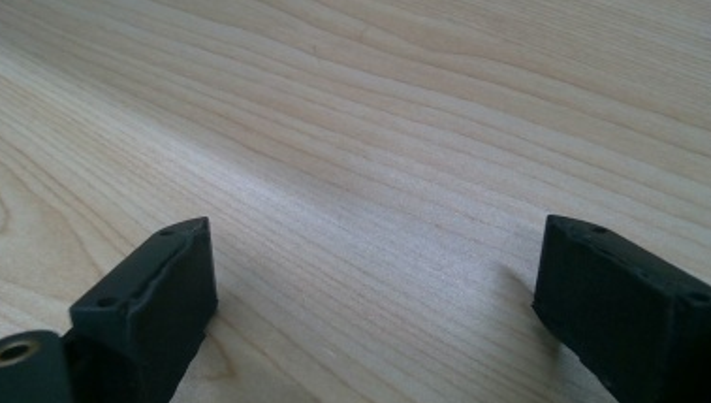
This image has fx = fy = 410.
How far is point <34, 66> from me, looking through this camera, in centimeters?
14.9

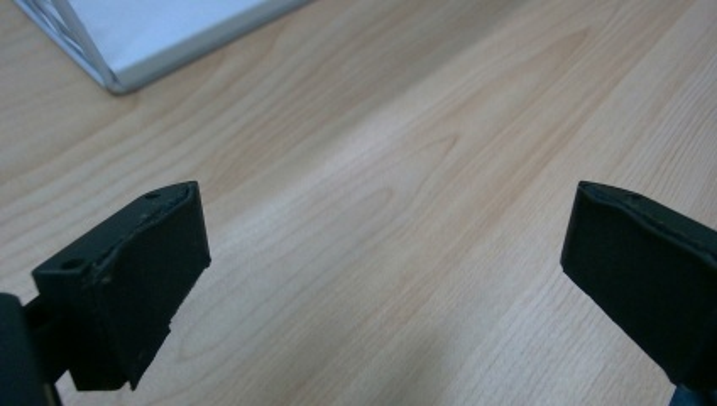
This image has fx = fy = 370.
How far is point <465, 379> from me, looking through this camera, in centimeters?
12.7

